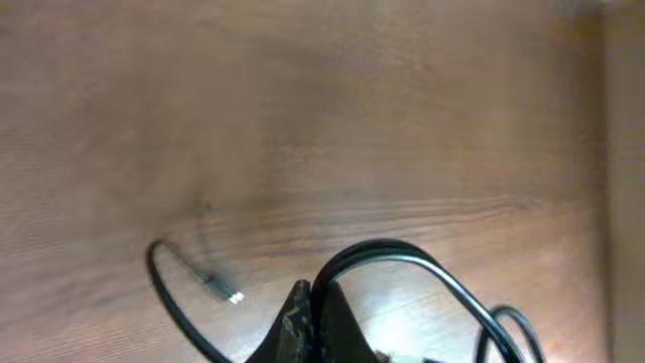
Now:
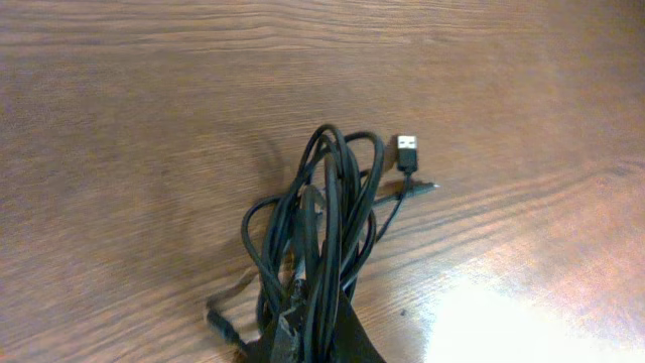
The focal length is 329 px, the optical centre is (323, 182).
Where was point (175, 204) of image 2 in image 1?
[197, 158]
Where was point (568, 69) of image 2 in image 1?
[512, 118]
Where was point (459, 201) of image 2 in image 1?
[407, 204]
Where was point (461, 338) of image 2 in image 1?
[383, 307]
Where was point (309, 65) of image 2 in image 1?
[324, 65]
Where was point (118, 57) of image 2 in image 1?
[171, 18]
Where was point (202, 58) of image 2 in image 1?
[240, 37]
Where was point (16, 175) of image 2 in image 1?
[71, 104]
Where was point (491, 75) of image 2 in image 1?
[456, 108]
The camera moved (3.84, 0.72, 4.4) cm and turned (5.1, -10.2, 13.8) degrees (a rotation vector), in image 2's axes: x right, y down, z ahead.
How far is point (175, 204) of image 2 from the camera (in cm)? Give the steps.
Match in image 1: (197, 158)
Lens distortion: small
With the camera's turn undone = (197, 158) rotated by (-5.1, 10.2, -13.8) degrees = (261, 210)
Parallax in x = 261 - 175 = 86 px
Pixels from centre = 261 - 323 = -62 px
Depth = (focal length * move right - pixels from centre * move ahead) / parallax = (329 * 3.84 - (-62) * 4.4) / 86 = (1263.36 - (-272.8)) / 86 = 1536.16 / 86 = 17.9 cm
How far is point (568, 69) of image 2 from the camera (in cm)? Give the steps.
Match in image 1: (512, 118)
Lens distortion: small
With the camera's turn undone = (512, 118) rotated by (-5.1, 10.2, -13.8) degrees = (573, 87)
Parallax in y = 87 - 69 = 18 px
Pixels from centre = 87 - 182 = -95 px
Depth = (focal length * move down - pixels from centre * move ahead) / parallax = (329 * 0.72 - (-95) * 4.4) / 18 = (236.88 - (-418)) / 18 = 654.88 / 18 = 36.4 cm
